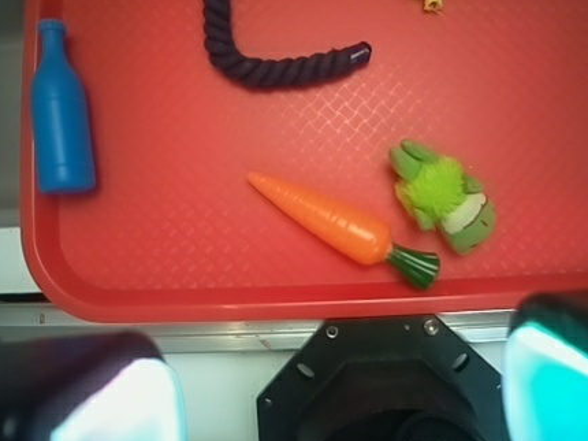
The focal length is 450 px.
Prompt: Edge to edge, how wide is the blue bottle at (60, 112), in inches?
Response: 1.2in.

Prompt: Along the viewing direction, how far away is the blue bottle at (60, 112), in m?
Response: 0.265m.

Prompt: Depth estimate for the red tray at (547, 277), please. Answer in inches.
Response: 11.3in.

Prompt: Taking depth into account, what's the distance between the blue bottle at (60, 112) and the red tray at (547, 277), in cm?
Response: 32.1cm.

